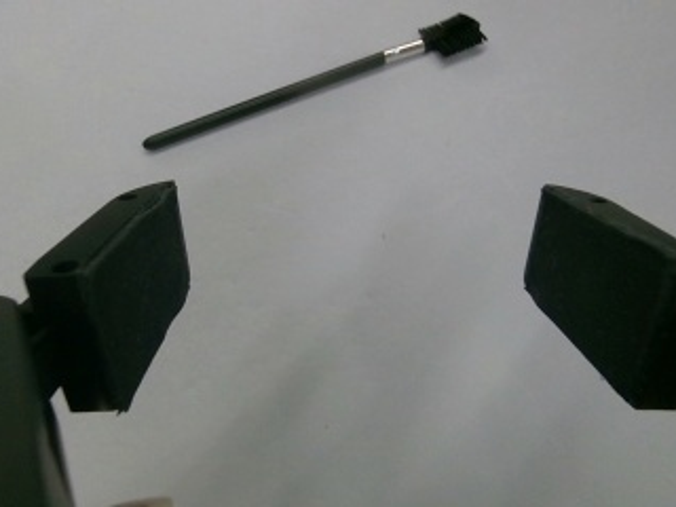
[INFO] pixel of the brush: 307,89
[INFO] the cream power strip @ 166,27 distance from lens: not in view
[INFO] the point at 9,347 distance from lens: 6.1 cm
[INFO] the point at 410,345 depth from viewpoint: 15.8 cm
